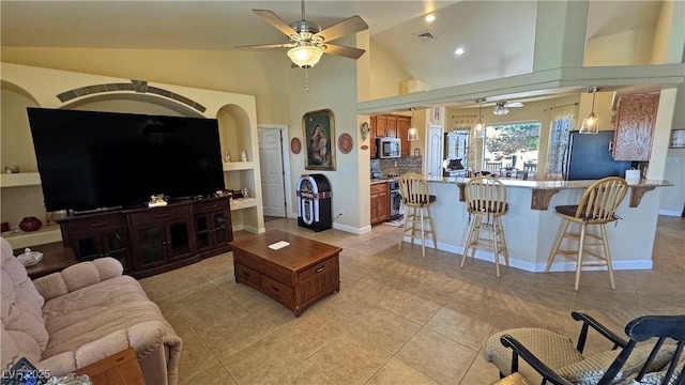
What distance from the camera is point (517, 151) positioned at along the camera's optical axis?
8.02m

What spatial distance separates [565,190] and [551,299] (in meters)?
1.34

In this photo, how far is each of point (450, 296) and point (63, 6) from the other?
14.6 feet

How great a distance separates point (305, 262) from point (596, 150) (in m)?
5.78

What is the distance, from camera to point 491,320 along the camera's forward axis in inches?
94.7

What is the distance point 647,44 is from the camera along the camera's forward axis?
4539mm

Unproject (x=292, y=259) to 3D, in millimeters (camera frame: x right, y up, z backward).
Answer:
(-476, -640, -2643)

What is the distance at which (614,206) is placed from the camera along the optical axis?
284 centimetres

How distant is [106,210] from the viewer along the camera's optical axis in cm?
324

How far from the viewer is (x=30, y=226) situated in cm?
303

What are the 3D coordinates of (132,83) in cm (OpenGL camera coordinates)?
(-261, 135, -343)

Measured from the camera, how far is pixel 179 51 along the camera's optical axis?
13.7ft

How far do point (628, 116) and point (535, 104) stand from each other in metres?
3.95

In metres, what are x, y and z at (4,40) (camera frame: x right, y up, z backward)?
(-3.43, 1.55, -2.81)

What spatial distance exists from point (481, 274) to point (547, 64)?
239 centimetres

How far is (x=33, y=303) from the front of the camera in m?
1.78

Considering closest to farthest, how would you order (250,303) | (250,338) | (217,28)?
(250,338), (250,303), (217,28)

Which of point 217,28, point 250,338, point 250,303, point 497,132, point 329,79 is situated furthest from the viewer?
point 497,132

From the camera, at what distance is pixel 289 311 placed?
2.61 meters

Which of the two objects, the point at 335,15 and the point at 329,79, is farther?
the point at 329,79

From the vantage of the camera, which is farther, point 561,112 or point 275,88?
point 561,112

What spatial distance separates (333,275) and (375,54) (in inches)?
188

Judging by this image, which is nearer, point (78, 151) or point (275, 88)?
point (78, 151)
